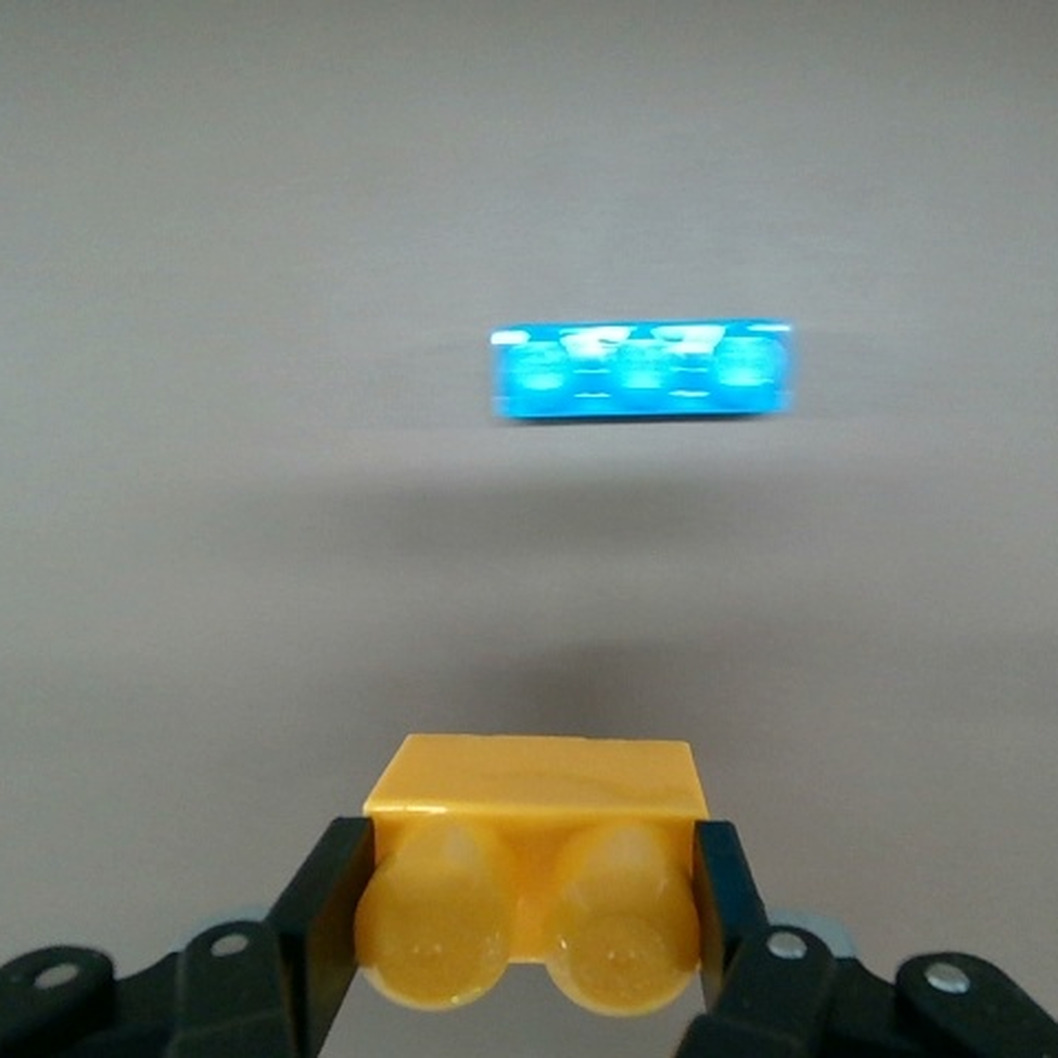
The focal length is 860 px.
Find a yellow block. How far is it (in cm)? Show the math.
Position in the image: (523, 847)
Opposite edges: (374, 869), (687, 877)
Span in pixels = sqrt((687 - 374)**2 + (877 - 869)**2) = 313 px
Actual span ~ 5.2 cm
Distance from the camera = focal length * actual span / span in pixels = 860 * 5.2 / 313 = 14.3 cm
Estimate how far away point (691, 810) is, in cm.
15.4
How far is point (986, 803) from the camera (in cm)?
34.8
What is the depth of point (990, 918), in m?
0.356
